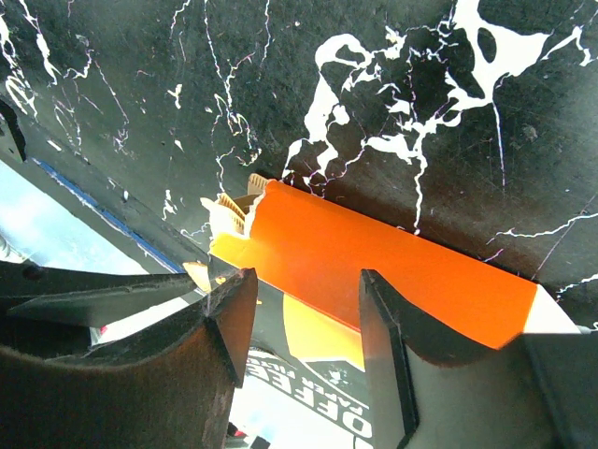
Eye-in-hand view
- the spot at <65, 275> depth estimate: 0.211 metres.
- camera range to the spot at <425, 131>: 0.143 metres.
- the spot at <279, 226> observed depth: 0.182 metres.
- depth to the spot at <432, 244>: 0.171 metres.
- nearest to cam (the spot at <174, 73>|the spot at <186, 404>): The spot at <186, 404>.
